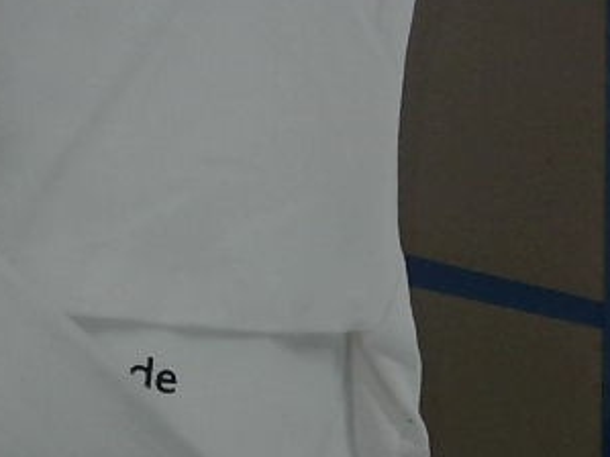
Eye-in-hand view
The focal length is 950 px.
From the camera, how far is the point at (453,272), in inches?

12.3 inches, roughly.

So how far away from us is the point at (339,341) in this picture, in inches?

Close to 11.0 inches.

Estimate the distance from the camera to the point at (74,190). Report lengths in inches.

I'd say 9.8 inches.

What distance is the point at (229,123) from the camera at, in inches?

10.9 inches from the camera.

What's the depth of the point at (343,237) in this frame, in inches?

Approximately 11.2 inches.

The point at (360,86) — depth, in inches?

It's 11.8 inches away.

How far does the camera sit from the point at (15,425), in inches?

The depth is 8.6 inches.

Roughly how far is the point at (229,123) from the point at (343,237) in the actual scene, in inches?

Close to 1.9 inches.

